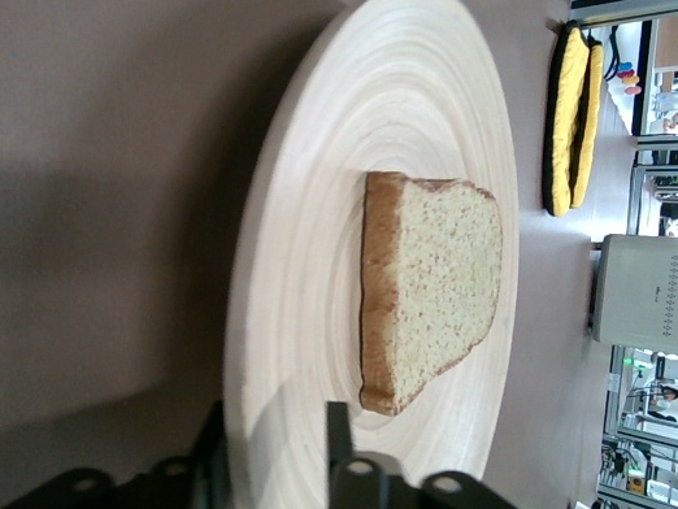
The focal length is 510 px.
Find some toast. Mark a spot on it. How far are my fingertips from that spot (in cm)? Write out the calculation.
Where the fingertips would meet: at (281, 450), depth ≈ 16.4 cm
Toast: at (433, 286), depth ≈ 26.4 cm
Ahead = object depth - fingertip depth = 26.4 - 16.4 = 10.0 cm
Right of the fingertips ≈ 7.3 cm
Down from the fingertips ≈ -4.9 cm
Total distance = √(ahead² + right² + down²) = √(10.0² + 7.3² + (-4.9)²) = 13.3 cm
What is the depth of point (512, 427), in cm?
60.4
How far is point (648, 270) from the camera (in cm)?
104.7
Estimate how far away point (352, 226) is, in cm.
22.7
